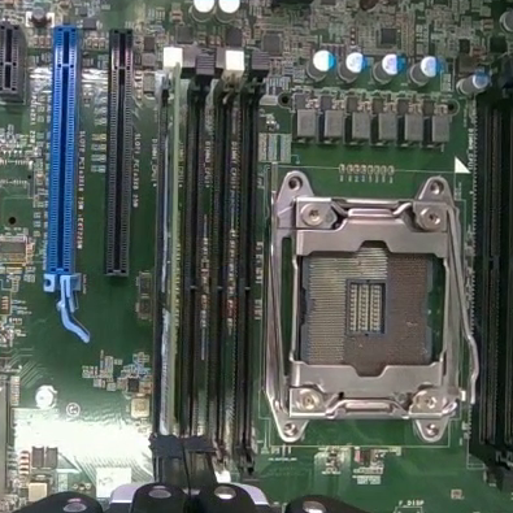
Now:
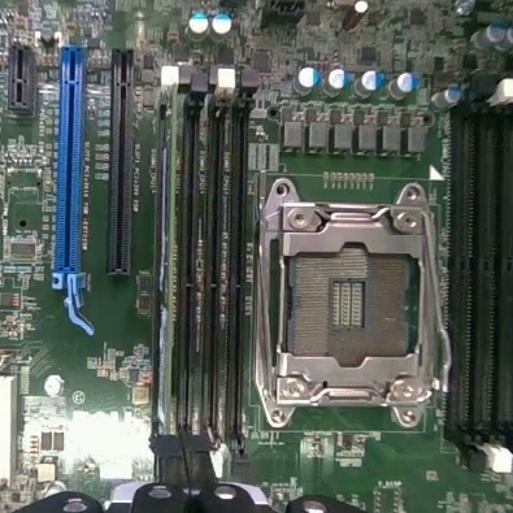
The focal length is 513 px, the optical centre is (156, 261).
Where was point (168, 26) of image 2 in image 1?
[170, 5]
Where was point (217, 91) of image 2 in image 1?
[225, 75]
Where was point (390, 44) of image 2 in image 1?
[411, 26]
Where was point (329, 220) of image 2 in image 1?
[346, 216]
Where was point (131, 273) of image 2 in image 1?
[130, 274]
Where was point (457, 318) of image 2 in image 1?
[485, 323]
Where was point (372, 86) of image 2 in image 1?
[392, 70]
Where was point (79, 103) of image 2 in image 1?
[74, 88]
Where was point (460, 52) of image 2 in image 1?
[487, 34]
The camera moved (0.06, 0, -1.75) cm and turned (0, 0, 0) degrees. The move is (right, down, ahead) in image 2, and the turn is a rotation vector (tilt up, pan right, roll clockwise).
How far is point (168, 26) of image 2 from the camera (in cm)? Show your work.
Match in image 1: (170, 5)
Lens distortion: small
Corrected for the turn = (170, 5) rotated by (0, 0, 0) degrees = (170, 5)
Disparity in y = 5 - 26 = -21 px
Pixels from centre = 5 - 261 = -256 px
Depth = (focal length × move down - pixels from centre × move ahead) / disparity = (513 × 0 - (-256) × (-1.75)) / (-21) = (0 - 448) / (-21) = -448 / (-21) = 21.3 cm
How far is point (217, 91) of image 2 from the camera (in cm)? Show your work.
Match in image 1: (225, 75)
Lens distortion: small
Corrected for the turn = (225, 75) rotated by (0, 0, 0) degrees = (225, 75)
Disparity in y = 75 - 91 = -16 px
Pixels from centre = 75 - 261 = -186 px
Depth = (focal length × move down - pixels from centre × move ahead) / disparity = (513 × 0 - (-186) × (-1.75)) / (-16) = (0 - 325.5) / (-16) = -325.5 / (-16) = 20.3 cm
